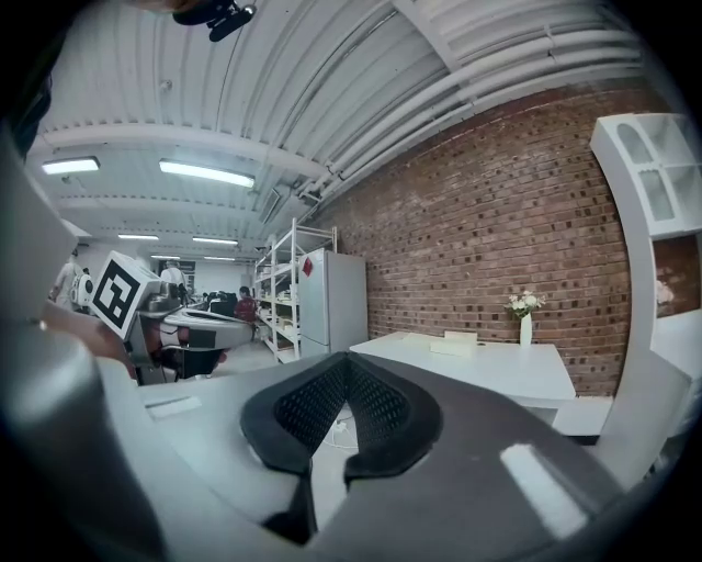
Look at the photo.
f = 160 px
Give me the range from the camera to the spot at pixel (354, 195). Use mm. The spot at pixel (354, 195) sits about 2047 millimetres away.
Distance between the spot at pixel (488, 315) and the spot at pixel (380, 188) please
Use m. Straight line: 1.605 metres.
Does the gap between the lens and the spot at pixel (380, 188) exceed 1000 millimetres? Yes
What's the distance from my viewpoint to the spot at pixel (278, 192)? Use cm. It's roughly 226.7 centimetres from the lens.
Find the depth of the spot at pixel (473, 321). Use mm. That's 1003 millimetres.
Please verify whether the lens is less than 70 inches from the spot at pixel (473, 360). Yes
